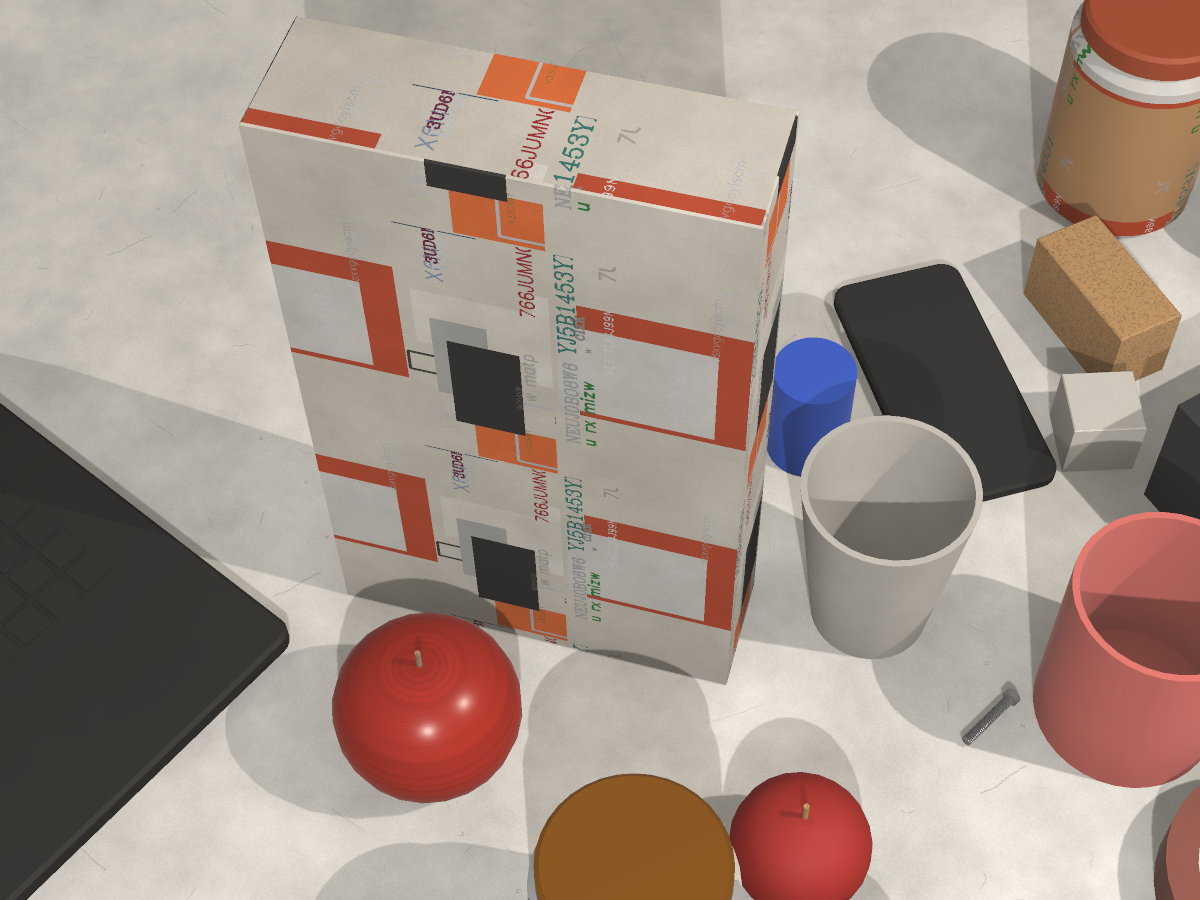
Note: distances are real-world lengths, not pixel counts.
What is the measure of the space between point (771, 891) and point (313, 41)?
38.9 cm

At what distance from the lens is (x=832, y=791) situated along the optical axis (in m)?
0.827

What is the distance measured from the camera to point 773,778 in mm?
838

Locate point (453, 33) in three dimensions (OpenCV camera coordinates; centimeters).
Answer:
(-8.7, -24.8, 116.7)

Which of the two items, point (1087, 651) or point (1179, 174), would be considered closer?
point (1087, 651)

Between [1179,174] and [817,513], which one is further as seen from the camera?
[1179,174]

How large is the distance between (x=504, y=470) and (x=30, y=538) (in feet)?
0.899

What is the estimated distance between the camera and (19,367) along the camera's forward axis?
1028 mm

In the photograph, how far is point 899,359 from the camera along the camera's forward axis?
1.012m

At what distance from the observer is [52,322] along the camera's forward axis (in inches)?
41.14

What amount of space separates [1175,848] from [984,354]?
0.933ft

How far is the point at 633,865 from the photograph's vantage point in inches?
29.44

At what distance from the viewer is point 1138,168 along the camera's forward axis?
1.018m

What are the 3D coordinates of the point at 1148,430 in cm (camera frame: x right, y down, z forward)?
(27.8, -1.0, 99.4)

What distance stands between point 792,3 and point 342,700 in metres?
0.551

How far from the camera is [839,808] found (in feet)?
2.693

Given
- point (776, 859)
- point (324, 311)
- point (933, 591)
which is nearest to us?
point (324, 311)

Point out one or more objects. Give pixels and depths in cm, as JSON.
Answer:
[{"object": "cylinder", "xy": [808, 399], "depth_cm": 93.2}]
